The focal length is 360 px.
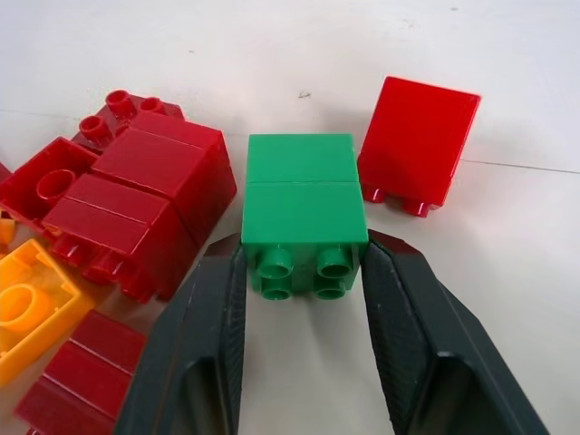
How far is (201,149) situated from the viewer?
0.351 ft

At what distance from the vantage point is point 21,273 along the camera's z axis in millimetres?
109

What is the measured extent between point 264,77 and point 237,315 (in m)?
0.13

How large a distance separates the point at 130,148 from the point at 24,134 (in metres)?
0.09

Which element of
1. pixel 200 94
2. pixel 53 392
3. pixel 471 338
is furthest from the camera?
pixel 200 94

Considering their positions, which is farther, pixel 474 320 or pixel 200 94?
pixel 200 94

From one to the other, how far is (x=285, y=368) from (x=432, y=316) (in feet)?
0.16

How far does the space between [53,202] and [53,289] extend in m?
0.03

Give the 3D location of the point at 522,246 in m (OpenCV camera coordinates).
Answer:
(0.074, 0.009, 0.111)

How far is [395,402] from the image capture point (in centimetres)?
7.1

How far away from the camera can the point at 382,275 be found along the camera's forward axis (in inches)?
3.05

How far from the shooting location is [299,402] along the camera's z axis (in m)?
0.09

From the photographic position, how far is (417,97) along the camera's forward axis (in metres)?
0.11

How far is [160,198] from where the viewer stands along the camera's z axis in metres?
0.10

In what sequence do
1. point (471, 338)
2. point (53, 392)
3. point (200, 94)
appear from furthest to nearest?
point (200, 94) → point (53, 392) → point (471, 338)

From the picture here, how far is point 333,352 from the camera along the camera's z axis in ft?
0.32

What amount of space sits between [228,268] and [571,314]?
9.6cm

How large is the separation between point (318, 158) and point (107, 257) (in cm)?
6.2

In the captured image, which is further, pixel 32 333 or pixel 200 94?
pixel 200 94

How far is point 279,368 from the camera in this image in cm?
9.7

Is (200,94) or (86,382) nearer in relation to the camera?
(86,382)

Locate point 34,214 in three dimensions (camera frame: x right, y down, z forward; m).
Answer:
(-0.080, -0.001, 0.113)

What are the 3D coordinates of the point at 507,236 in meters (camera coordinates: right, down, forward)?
(0.071, 0.006, 0.113)
